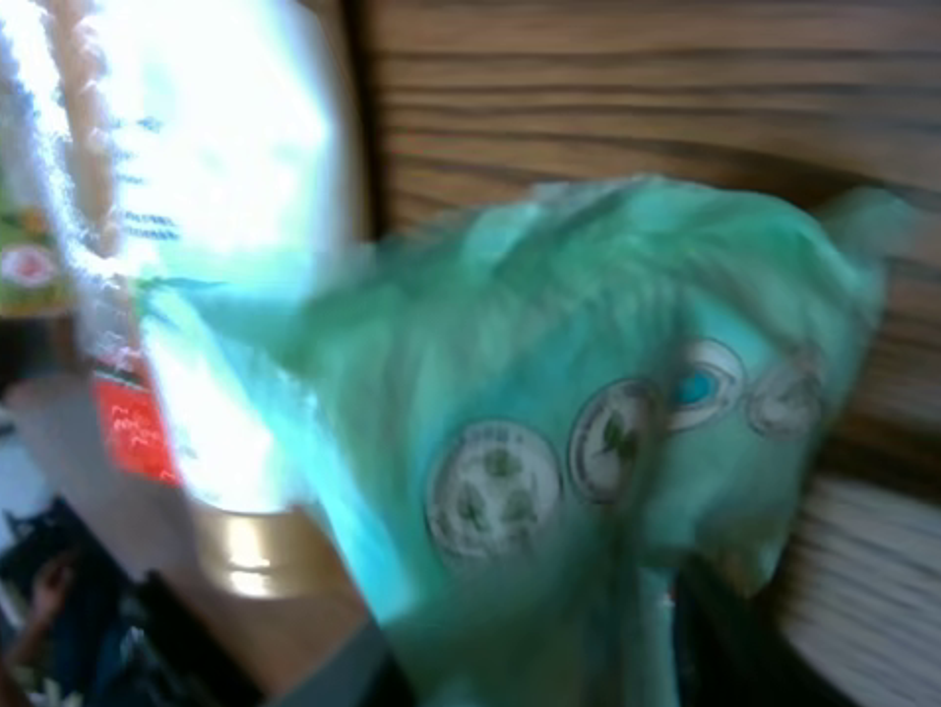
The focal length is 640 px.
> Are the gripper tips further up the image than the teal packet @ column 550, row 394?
No.
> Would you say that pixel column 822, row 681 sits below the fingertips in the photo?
Yes.
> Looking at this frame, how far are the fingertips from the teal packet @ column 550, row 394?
Around 0.037 meters.
